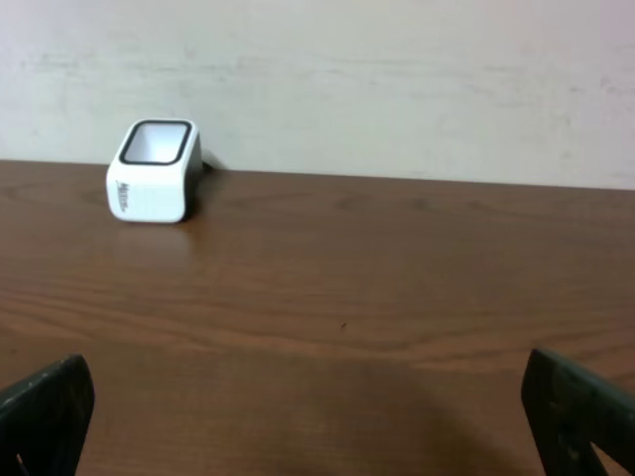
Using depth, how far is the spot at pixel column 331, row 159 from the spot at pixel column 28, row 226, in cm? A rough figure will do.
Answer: 38 cm
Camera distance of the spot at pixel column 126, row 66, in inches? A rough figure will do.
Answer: 21 in
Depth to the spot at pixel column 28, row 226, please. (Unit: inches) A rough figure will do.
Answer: 19 in
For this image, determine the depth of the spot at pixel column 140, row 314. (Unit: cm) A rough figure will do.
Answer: 36 cm
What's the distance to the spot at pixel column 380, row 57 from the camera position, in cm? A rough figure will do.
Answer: 51 cm
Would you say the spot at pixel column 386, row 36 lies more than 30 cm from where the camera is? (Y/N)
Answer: Y
